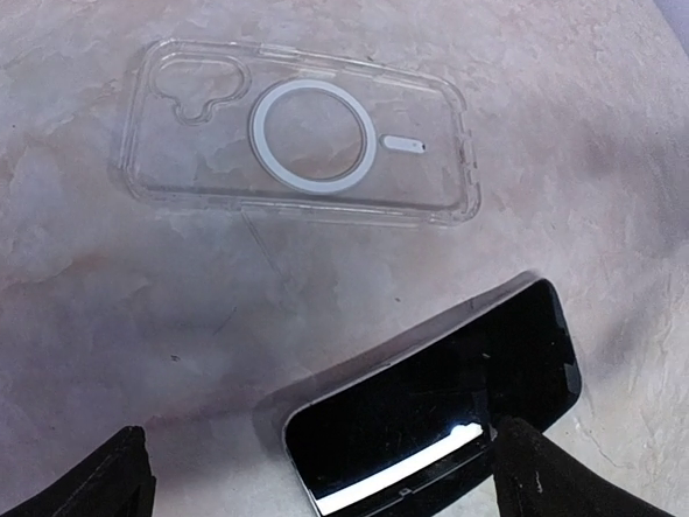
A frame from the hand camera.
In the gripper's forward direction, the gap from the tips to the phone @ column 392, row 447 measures 3.5 centimeters.
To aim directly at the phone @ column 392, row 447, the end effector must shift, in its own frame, down.
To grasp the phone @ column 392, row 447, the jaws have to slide right.
